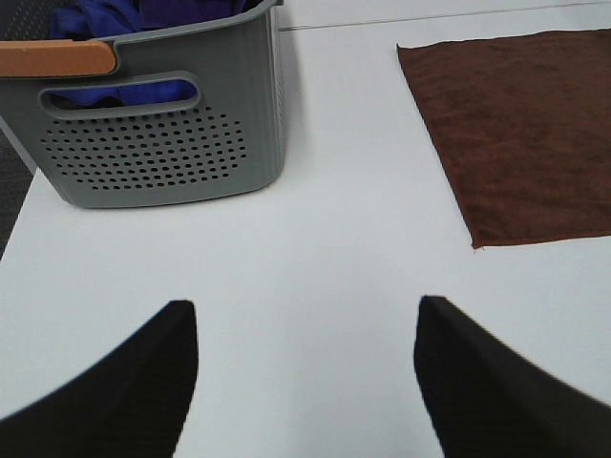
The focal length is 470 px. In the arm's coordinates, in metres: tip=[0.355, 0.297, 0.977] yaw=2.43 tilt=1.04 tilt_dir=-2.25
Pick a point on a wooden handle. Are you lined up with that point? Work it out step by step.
Wooden handle: pixel (52, 57)
Spot straight below the gripper: below the picture
Gap right in the picture ≈ -0.180 m
Gap up in the picture ≈ 0.245 m
Picture right, in the arm's axes = (cos(yaw), sin(yaw)) = (cos(2.43), sin(2.43)) = (-0.757, 0.653)
Picture up, in the arm's axes = (-sin(yaw), cos(yaw)) = (-0.653, -0.757)
Move = gap right × picture right + gap up × picture up = -0.180 × (-0.757, 0.653) + 0.245 × (-0.653, -0.757) = (-0.024, -0.303) m
Target = tip + move = (0.355, 0.297) + (-0.024, -0.303) = (0.331, -0.006) m
Distance to move = √((-0.024)² + (-0.303)²) = 0.304 m
Lined up (within 0.02 m)? 0.304 ≥ 0.02, so no
